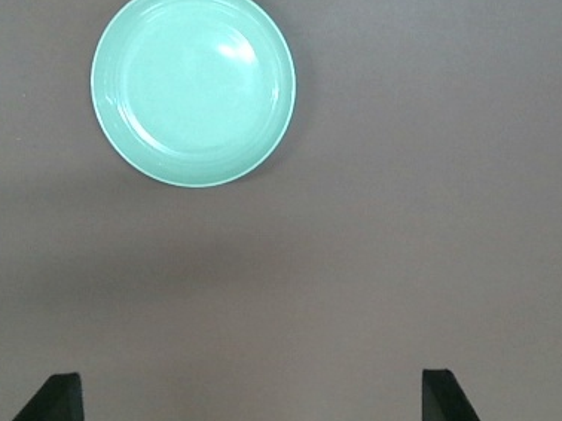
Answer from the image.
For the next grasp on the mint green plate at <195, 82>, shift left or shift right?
left
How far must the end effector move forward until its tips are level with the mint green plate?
16.9 inches
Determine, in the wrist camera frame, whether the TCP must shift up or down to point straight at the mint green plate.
up
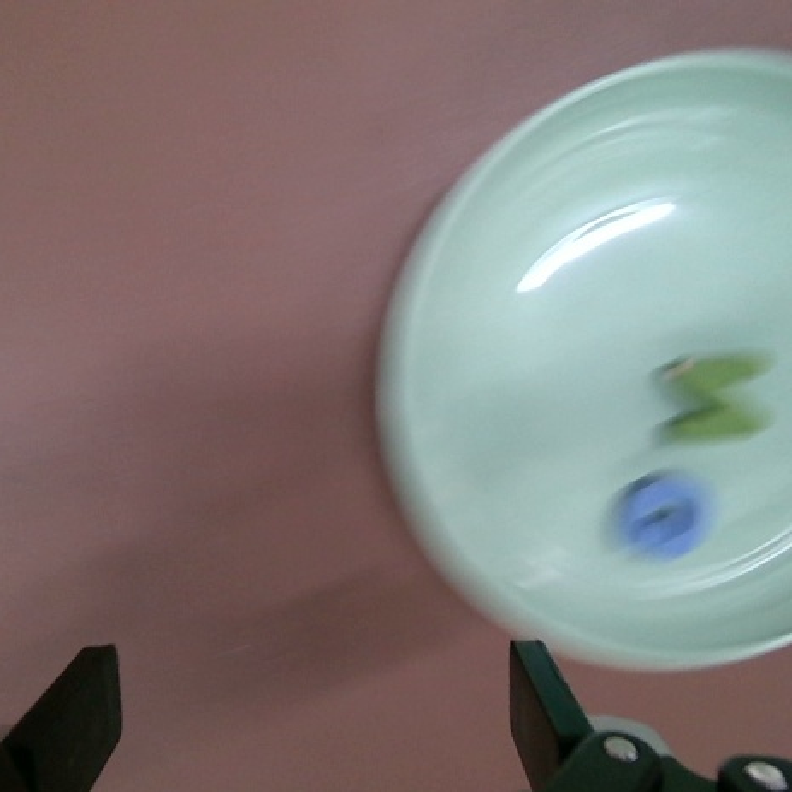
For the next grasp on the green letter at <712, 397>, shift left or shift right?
right
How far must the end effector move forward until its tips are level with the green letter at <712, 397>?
2.9 inches
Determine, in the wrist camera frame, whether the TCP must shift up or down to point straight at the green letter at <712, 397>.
up
